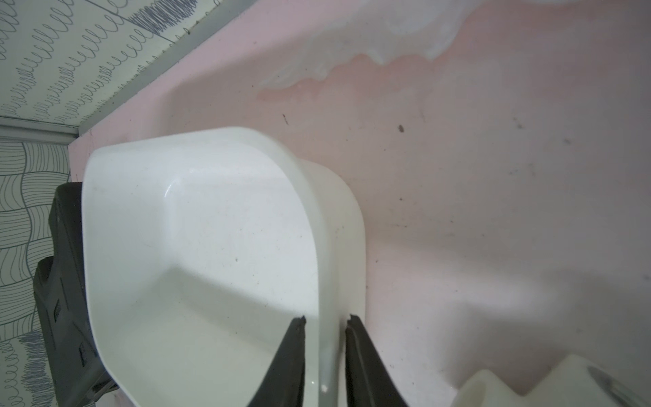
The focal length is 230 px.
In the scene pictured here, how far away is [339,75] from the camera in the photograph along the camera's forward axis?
0.451 ft

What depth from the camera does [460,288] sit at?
110 millimetres

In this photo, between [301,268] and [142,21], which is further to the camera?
[142,21]

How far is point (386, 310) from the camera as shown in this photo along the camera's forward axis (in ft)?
0.428

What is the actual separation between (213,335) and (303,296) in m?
0.099

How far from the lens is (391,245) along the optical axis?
0.127 m

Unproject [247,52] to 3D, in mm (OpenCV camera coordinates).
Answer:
(-58, -106, 177)

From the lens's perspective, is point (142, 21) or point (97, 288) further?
point (142, 21)

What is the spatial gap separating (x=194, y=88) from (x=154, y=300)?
0.194m

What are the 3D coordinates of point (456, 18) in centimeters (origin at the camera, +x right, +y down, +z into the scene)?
(6.2, -7.7, 10.5)

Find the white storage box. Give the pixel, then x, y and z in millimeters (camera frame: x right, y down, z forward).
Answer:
(211, 246), at (-102, 41, 209)

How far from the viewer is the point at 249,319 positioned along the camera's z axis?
0.183 m

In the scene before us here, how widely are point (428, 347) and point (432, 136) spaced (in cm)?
10.2

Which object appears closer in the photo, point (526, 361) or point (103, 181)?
point (526, 361)

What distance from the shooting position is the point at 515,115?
96 mm

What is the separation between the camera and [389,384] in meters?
0.062

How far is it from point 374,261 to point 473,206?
0.057 metres

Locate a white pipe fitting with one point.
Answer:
(559, 385)

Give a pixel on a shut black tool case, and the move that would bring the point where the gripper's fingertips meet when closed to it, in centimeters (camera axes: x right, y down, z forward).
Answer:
(66, 317), offset (-27.1, 6.7, 14.5)

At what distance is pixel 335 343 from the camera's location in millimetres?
78
